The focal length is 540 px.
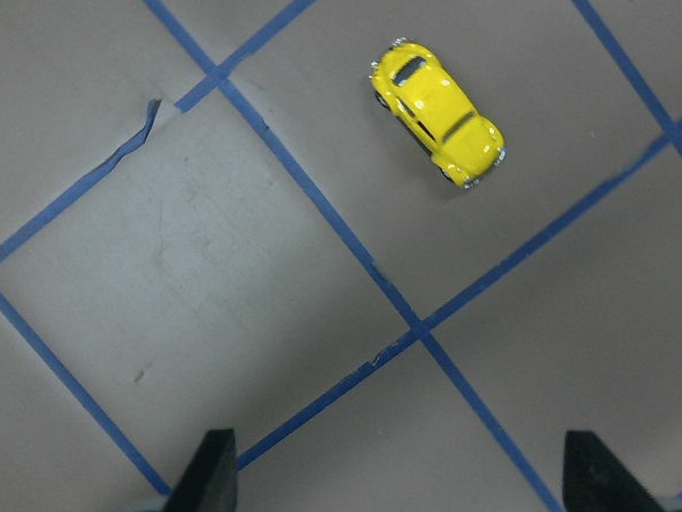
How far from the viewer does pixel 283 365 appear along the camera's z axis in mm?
423

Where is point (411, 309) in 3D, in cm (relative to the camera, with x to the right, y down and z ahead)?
(5.4, 4.1, 41.6)

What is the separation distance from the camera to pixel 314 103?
396mm

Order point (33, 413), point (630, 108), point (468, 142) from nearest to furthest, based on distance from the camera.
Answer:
point (468, 142) → point (630, 108) → point (33, 413)

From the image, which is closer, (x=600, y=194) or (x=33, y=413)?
(x=600, y=194)

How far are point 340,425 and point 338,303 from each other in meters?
0.10

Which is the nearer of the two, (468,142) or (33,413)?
(468,142)

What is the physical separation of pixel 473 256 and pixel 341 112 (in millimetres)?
148

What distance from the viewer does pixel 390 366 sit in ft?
1.39

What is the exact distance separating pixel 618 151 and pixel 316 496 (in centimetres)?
35.8

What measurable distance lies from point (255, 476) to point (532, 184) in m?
0.32

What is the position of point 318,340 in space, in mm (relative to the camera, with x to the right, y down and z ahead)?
(-18, 66, 420)

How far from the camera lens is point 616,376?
42.2 centimetres

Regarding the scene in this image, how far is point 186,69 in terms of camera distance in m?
0.39

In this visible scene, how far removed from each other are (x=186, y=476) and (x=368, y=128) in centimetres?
31.7

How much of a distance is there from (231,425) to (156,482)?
0.256ft

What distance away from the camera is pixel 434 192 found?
40.4 cm

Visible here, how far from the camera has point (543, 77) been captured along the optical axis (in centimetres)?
39.2

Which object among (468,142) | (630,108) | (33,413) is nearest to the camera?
(468,142)

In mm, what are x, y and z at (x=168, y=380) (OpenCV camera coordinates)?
(-135, 97, 425)

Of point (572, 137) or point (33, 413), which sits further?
point (33, 413)

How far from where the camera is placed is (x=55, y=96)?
1.301 feet

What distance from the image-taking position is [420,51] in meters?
0.37
